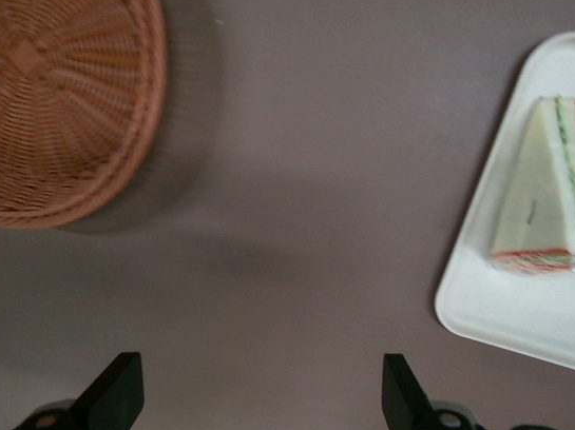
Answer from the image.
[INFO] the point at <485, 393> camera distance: 38.5cm
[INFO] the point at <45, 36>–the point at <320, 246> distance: 30.6cm
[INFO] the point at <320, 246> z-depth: 38.0cm
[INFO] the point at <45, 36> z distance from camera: 36.7cm
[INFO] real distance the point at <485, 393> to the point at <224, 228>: 30.0cm
